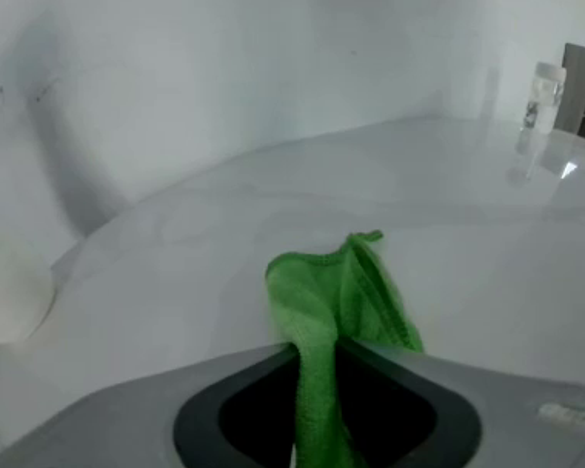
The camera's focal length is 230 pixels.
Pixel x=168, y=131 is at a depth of 11 in.
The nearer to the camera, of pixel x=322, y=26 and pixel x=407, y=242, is pixel x=407, y=242.
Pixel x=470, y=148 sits 11 in from the camera.
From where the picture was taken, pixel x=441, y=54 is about 13 in away.
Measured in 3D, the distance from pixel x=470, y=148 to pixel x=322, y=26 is 11 in.
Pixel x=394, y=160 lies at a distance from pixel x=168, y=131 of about 12 in.
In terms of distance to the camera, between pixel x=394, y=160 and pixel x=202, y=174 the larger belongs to pixel x=202, y=174.
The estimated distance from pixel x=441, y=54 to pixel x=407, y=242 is 17 in.
